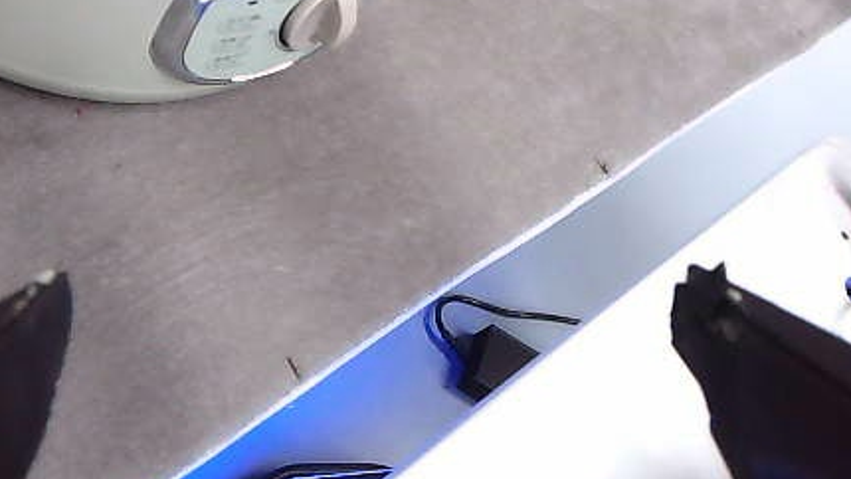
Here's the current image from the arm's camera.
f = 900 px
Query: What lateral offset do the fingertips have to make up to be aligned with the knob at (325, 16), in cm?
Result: 2.1 centimetres to the left
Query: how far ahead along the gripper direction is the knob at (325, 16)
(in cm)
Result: about 23.5 centimetres
